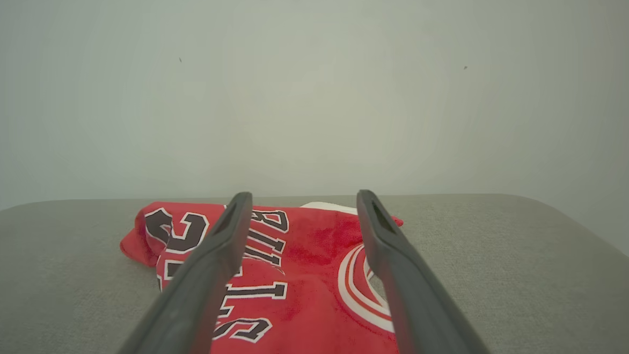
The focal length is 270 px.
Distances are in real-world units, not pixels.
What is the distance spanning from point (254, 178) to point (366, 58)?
1.170 feet

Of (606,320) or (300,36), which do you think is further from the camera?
(300,36)

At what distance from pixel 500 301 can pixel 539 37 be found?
0.52m

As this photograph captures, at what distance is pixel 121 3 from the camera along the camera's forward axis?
21.11 inches

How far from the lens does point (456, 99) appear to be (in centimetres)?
54.1

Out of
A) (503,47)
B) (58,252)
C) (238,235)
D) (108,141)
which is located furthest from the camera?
(108,141)

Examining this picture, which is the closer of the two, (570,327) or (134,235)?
(570,327)

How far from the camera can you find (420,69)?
0.53 m

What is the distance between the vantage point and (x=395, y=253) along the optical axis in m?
0.08

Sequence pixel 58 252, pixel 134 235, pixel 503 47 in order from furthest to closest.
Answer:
1. pixel 503 47
2. pixel 58 252
3. pixel 134 235

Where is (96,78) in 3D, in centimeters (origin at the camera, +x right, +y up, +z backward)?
(-49.0, 22.2, -58.8)

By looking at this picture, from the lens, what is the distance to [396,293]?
0.07 metres

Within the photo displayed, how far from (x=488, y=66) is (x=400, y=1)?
8.27 inches

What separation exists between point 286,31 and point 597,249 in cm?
58.8

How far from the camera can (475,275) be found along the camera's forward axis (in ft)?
0.85

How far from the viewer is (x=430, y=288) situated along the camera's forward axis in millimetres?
66

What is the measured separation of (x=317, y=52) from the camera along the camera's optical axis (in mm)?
535

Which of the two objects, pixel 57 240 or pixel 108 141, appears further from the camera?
pixel 108 141

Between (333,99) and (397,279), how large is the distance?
527 millimetres

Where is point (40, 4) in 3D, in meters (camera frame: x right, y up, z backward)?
(-0.591, 0.375, -0.548)

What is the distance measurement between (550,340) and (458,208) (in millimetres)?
223

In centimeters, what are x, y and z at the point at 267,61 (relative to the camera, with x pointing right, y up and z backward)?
(-9.6, 23.5, -54.9)

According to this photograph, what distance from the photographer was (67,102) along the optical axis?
0.61 meters
